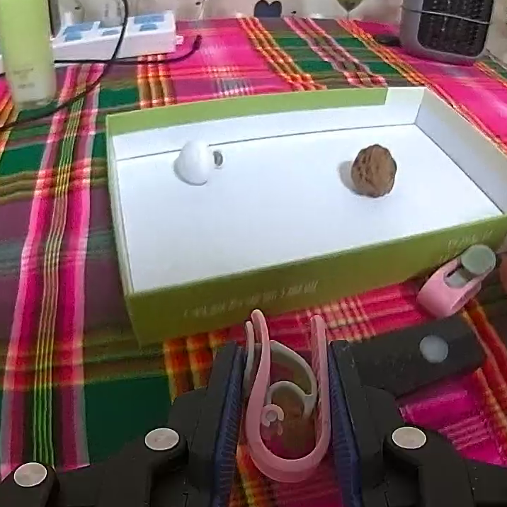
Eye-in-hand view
If a vertical line is drawn on the image halfway between the walnut and the green bottle near (20,3), is the green bottle near (20,3) to its right or left?
left
From the camera's viewpoint, would 'go right of the green bottle near (20,3)' be a good hint for finding the walnut?
yes
If a scanner read this picture from top to bottom, which of the green bottle near (20,3) or the walnut would get scanned last?
the walnut
